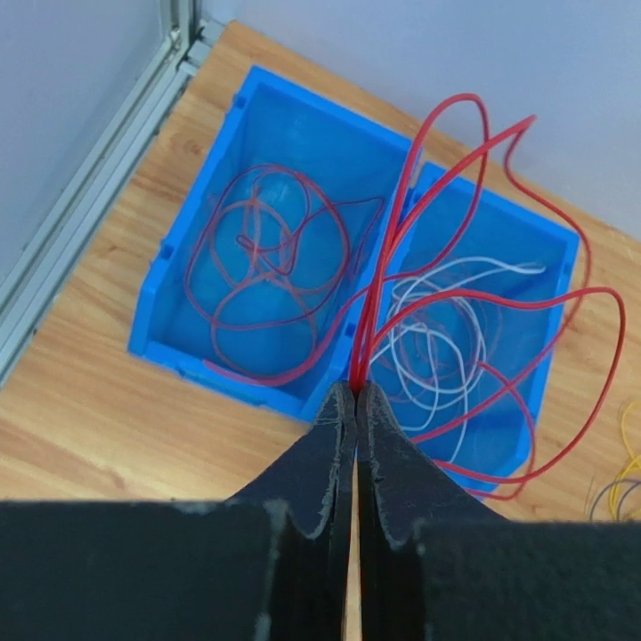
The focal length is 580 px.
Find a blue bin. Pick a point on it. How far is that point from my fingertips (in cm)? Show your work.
Where the fingertips would meet: pixel (356, 399), depth ≈ 14.9 cm
Blue bin: pixel (294, 132), depth ≈ 49.7 cm
Ahead = object depth - fingertip depth = 49.7 - 14.9 = 34.8 cm
Right of the fingertips ≈ -5.6 cm
Down from the fingertips ≈ -18.6 cm
Straight-line distance = √(ahead² + right² + down²) = √(34.8² + (-5.6)² + (-18.6)²) = 39.9 cm
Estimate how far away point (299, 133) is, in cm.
49.7
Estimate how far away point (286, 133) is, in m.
0.504
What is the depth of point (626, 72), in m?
0.474
